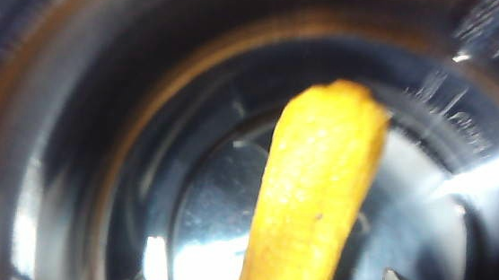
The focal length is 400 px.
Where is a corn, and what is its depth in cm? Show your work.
Position in the image: (308, 247)
Edge pixels: (249, 240), (337, 266)
Size in pixels = √((337 - 249)² + (266 - 240)²) = 92 px
Actual size ≈ 3.0 cm
Distance from the camera = focal length × actual size / size in pixels = 400 × 3.0 / 92 = 13.0 cm
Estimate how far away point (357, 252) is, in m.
0.172
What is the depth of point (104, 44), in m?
0.136
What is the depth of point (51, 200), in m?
0.146
